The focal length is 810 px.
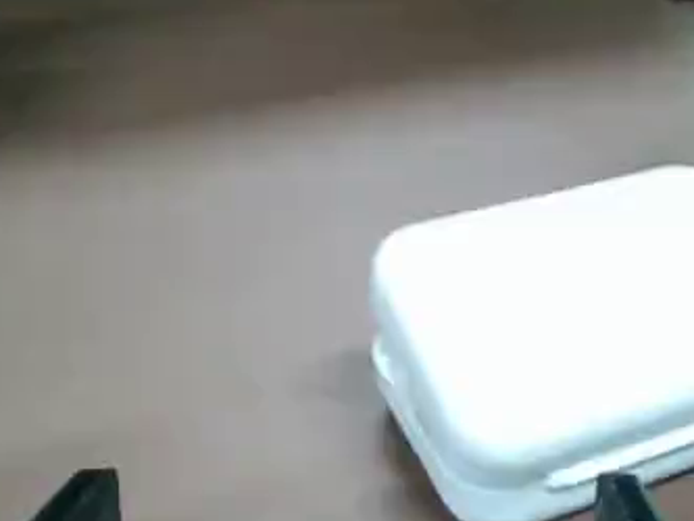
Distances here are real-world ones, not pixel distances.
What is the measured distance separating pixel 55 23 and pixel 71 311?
598 millimetres

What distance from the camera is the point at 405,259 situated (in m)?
0.21

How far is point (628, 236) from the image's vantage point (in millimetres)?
207

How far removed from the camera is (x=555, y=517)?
19.4cm

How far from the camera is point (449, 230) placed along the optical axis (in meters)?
0.21

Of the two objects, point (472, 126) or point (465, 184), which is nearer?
point (465, 184)

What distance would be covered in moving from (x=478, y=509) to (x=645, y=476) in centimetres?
4.1

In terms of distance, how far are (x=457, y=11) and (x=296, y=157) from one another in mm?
346

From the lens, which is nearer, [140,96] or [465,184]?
[465,184]

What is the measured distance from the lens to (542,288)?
19.5cm

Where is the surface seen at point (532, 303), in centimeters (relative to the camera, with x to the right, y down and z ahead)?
(4.5, 1.0, 19.2)

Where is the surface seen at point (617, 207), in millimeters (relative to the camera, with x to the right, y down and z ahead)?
(74, -15, 215)

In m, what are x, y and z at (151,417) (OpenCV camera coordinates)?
(-0.058, 0.046, 0.247)

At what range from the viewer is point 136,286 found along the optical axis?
320mm

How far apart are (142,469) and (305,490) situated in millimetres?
47

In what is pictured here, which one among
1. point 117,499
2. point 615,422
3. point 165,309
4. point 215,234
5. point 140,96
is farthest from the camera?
point 140,96

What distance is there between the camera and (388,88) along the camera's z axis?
0.52 metres

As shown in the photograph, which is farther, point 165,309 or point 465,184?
point 465,184

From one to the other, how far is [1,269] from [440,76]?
0.997 ft

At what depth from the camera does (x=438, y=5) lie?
72.6 cm

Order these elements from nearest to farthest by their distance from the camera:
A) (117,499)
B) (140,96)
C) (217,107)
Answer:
(117,499) < (217,107) < (140,96)

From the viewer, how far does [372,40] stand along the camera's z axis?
636mm

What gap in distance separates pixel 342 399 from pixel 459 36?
1.442ft
